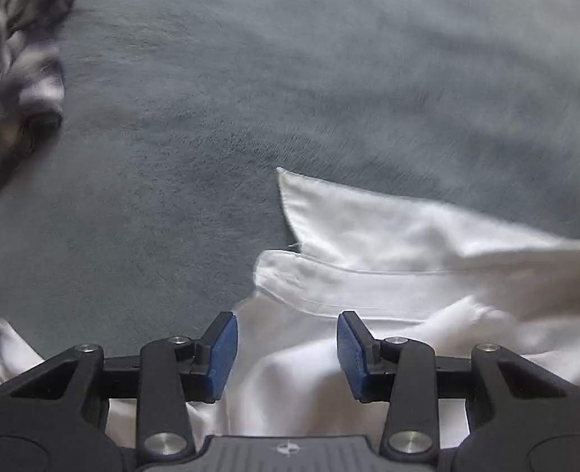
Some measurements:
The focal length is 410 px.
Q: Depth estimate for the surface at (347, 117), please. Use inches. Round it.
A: That's 10 inches.
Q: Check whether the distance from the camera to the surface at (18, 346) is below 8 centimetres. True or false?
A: False.
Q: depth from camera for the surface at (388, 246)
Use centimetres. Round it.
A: Around 21 centimetres.
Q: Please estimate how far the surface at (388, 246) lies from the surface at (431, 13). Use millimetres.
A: That's roughly 238 millimetres.
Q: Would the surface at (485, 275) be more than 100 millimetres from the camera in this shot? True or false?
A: True.
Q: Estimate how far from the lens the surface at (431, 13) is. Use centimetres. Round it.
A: It's about 32 centimetres away.
